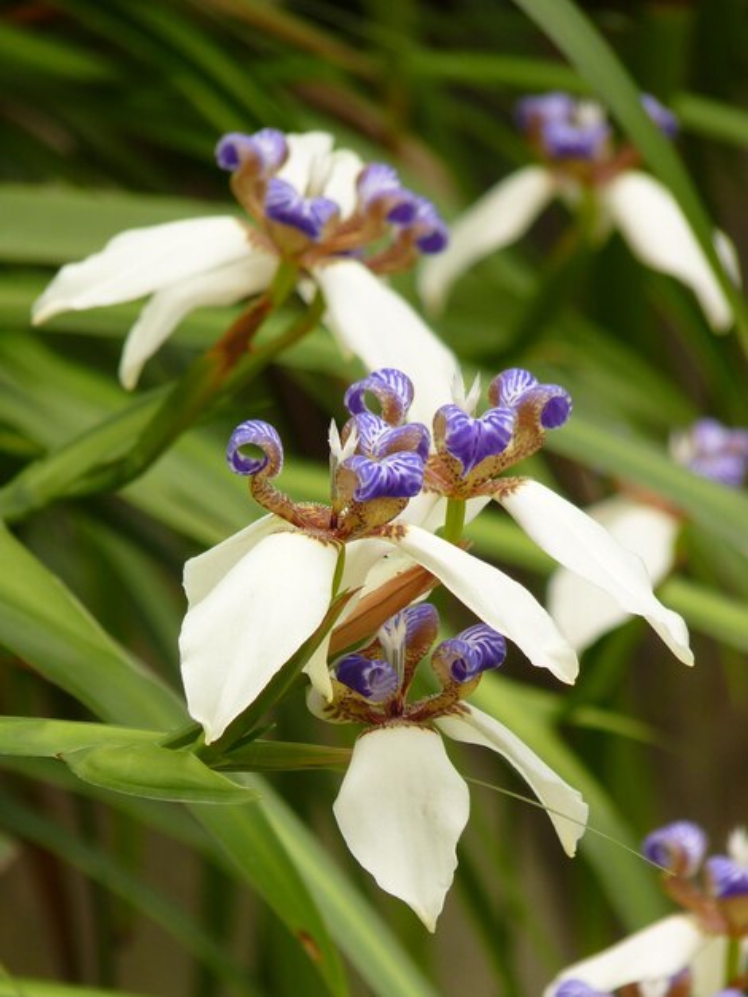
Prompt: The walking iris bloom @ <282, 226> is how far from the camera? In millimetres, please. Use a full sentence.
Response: In this image, the depth of the walking iris bloom @ <282, 226> is roughly 595 millimetres.

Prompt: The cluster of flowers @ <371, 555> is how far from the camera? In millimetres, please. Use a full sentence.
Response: In this image, the depth of the cluster of flowers @ <371, 555> is roughly 442 millimetres.

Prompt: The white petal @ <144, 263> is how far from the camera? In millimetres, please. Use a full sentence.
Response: In this image, the depth of the white petal @ <144, 263> is roughly 584 millimetres.

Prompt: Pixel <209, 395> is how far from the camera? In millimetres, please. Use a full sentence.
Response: In this image, the depth of pixel <209, 395> is roughly 577 millimetres.

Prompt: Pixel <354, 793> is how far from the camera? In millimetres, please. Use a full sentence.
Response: In this image, the depth of pixel <354, 793> is roughly 430 millimetres.

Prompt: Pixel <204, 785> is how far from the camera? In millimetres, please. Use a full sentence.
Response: In this image, the depth of pixel <204, 785> is roughly 415 millimetres.

